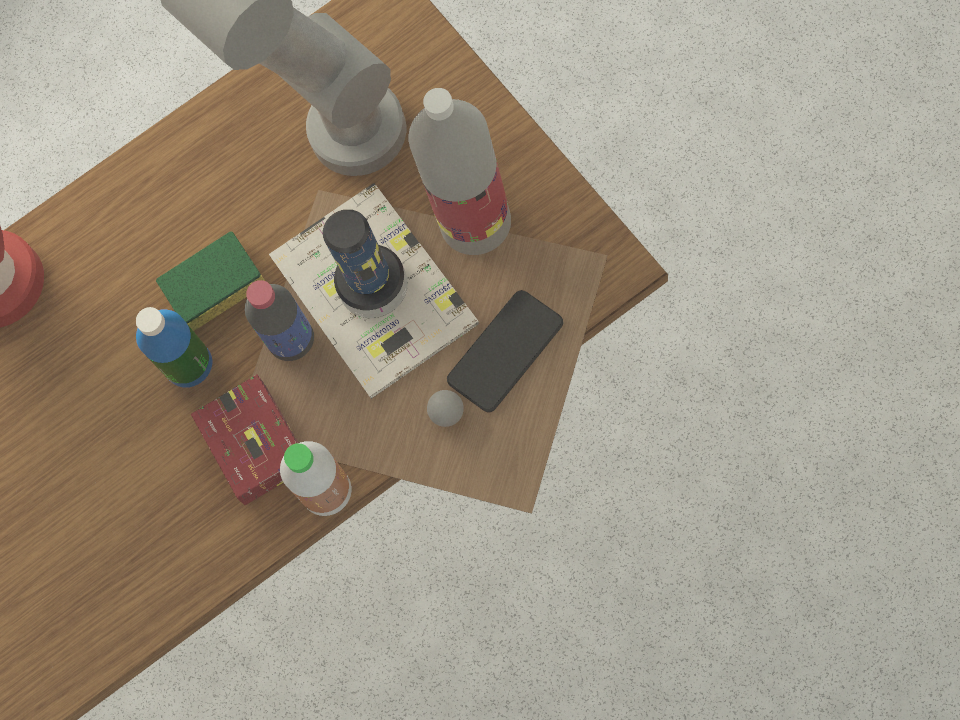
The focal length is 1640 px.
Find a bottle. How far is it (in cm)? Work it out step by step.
Location: (278, 320)
Edges: (257, 333), (298, 306)
Span in the image = sqrt((298 - 257)^2 + (333 - 306)^2) = 49 px
True span ≈ 5.6 cm
Depth = focal length * true span / span in the image = 1640 * 5.6 / 49 = 187.4 cm
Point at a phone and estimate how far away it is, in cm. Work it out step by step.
Location: (505, 351)
Edges: (467, 397), (542, 304)
Span in the image = sqrt((542 - 467)^2 + (397 - 304)^2) = 119 px
True span ≈ 14.4 cm
Depth = focal length * true span / span in the image = 1640 * 14.4 / 119 = 198.5 cm
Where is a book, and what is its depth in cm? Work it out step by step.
Location: (389, 334)
Edges: (321, 326), (426, 252)
Span in the image = sqrt((426 - 321)^2 + (326 - 252)^2) = 128 px
True span ≈ 15.6 cm
Depth = focal length * true span / span in the image = 1640 * 15.6 / 128 = 199.9 cm
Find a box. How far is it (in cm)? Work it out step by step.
Location: (246, 438)
Edges: (224, 394), (276, 485)
Span in the image = sqrt((276 - 224)^2 + (485 - 394)^2) = 105 px
True span ≈ 12.7 cm
Depth = focal length * true span / span in the image = 1640 * 12.7 / 105 = 198.4 cm
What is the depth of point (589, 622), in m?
2.639
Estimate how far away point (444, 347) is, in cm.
195.9
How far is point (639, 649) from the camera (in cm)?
261.4
